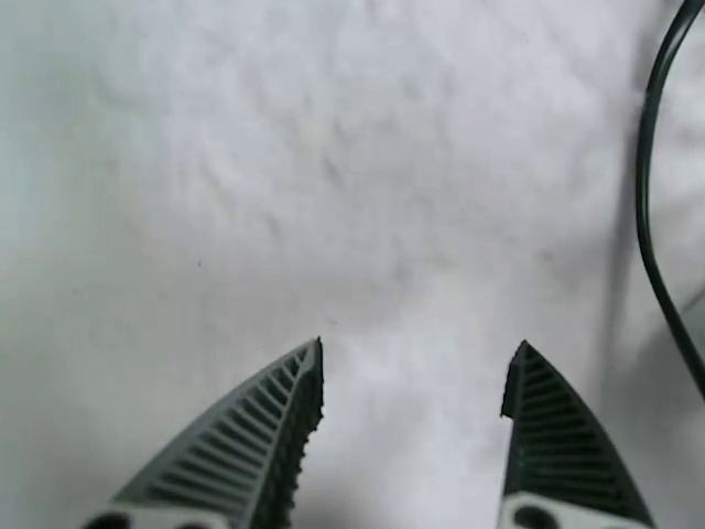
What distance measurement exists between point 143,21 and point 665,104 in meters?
0.169

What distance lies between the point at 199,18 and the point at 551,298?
146 millimetres

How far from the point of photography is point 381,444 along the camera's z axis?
166 mm

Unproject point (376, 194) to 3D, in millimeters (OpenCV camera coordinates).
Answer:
(7, -23, 162)

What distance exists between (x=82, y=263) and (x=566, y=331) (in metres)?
0.165

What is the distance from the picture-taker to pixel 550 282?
156mm

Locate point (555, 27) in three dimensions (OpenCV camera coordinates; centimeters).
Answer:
(6.2, -7.2, 15.2)

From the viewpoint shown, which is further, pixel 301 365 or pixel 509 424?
pixel 509 424

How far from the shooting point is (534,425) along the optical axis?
0.100 meters

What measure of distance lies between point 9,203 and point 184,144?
69mm

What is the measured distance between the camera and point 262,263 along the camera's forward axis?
0.550 ft

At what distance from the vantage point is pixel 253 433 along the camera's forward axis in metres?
0.093

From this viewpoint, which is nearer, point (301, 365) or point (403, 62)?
point (301, 365)

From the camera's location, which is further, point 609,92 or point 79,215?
point 79,215

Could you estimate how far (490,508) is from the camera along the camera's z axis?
16.3cm

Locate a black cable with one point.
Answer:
(643, 198)

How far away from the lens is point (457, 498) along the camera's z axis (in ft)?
0.536

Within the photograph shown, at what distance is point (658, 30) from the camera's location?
0.148 m
